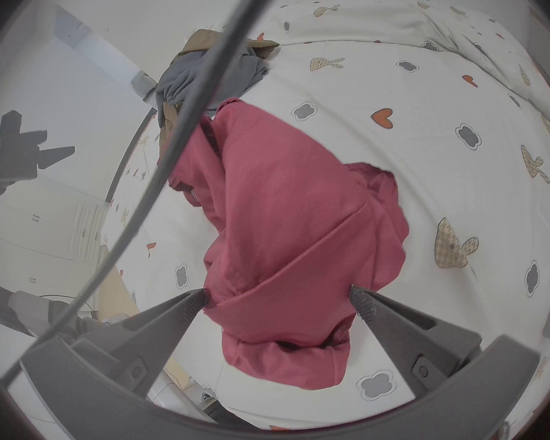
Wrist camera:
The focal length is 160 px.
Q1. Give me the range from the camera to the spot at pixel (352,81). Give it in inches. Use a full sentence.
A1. Looking through the camera, the spot at pixel (352,81) is about 8.8 in away.

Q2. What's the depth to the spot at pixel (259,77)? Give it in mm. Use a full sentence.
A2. The spot at pixel (259,77) is at a depth of 333 mm.

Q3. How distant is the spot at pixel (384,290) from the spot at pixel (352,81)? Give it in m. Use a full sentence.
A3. A straight line from the spot at pixel (352,81) to the spot at pixel (384,290) would be 0.343 m long.

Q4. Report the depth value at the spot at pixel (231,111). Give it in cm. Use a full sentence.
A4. Measured from the camera, the spot at pixel (231,111) is 12.3 cm away.

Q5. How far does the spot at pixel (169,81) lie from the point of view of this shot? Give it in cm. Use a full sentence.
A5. The distance from the camera to the spot at pixel (169,81) is 28.6 cm.

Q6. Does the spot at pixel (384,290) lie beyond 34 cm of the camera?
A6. Nope.

